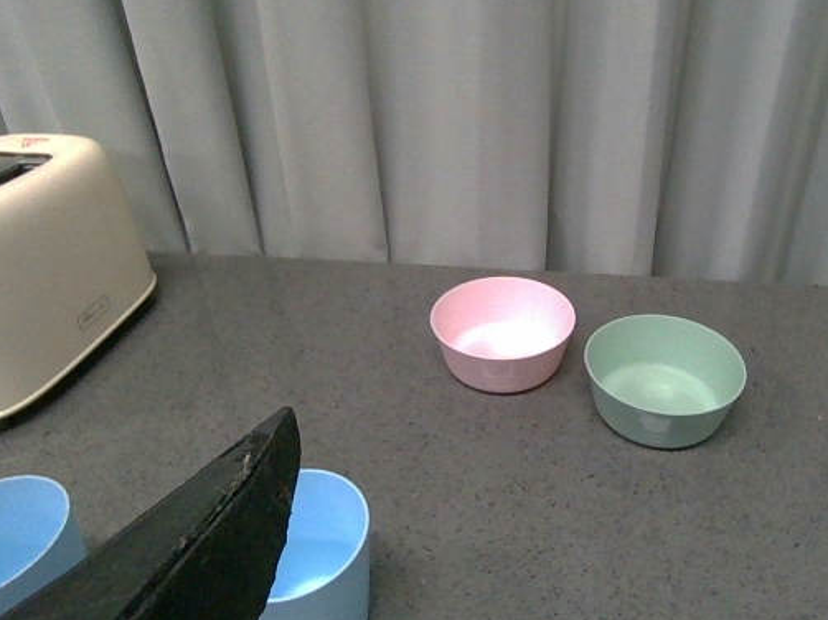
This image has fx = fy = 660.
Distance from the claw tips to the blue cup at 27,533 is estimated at 15 inches.
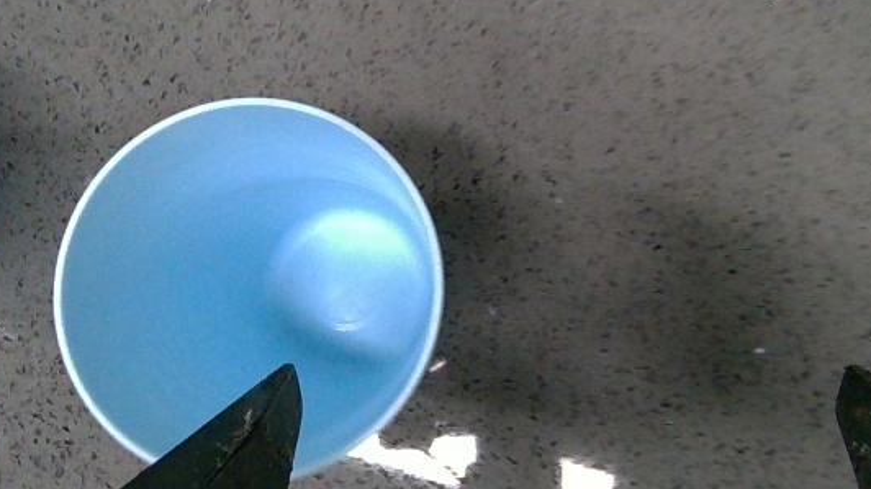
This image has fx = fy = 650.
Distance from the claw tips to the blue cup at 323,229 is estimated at 5 inches.
